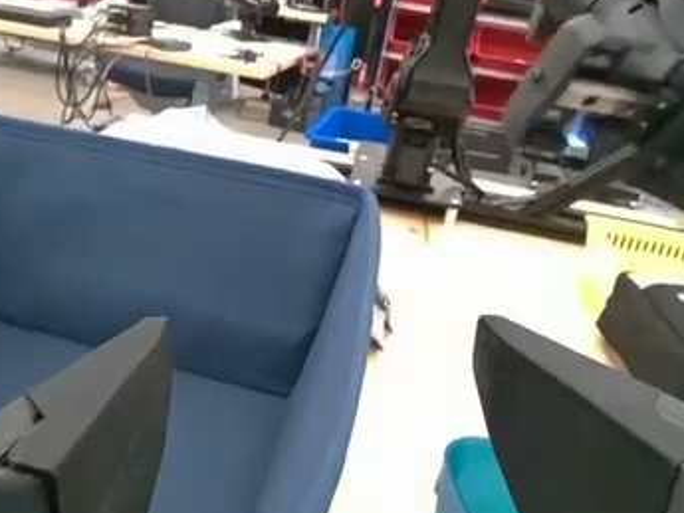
In the depth comparison of the point at [625, 410] and the point at [256, 18], the closer one is the point at [625, 410].
Seen from the camera, the point at [623, 48] lies at a depth of 262 mm.
The camera's distance to the point at [677, 343] comes out to 435 mm.
The additional distance from the camera to the point at [458, 288], beyond the point at [623, 393], is 487 mm.
